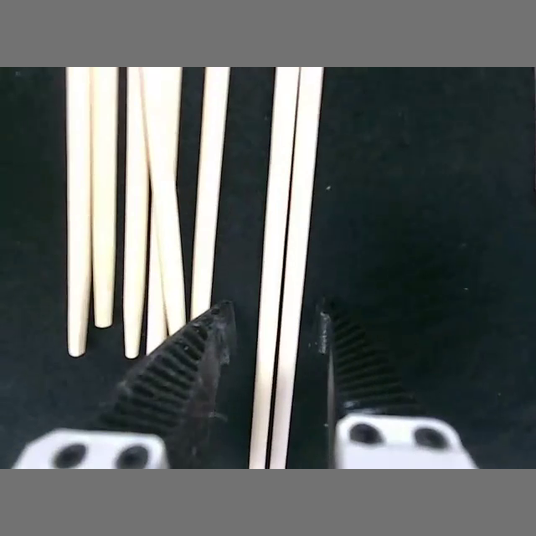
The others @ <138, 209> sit 10.8 cm from the camera.
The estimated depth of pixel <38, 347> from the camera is 12.0 cm.
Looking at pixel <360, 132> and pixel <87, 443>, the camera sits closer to pixel <87, 443>.
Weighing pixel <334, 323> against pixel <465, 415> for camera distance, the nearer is pixel <334, 323>.
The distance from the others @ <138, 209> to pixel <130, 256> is 1.4 cm.
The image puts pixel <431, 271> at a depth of 11.9 cm.
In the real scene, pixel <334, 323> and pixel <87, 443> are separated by 6.8 cm, point to point.
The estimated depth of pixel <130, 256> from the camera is 11.2 cm.
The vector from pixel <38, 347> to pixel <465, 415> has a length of 14.7 cm.
